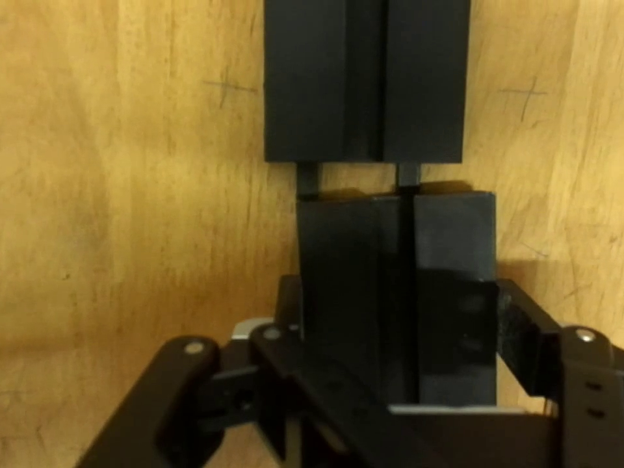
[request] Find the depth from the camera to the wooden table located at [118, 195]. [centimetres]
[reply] About 16 cm.
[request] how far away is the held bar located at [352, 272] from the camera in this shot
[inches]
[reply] About 6 in.
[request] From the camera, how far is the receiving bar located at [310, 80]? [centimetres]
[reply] About 15 cm.
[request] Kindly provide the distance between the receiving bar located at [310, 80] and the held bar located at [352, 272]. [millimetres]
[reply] About 61 mm.
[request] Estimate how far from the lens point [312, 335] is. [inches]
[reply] About 6 in.
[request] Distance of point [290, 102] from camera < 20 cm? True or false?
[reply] True.
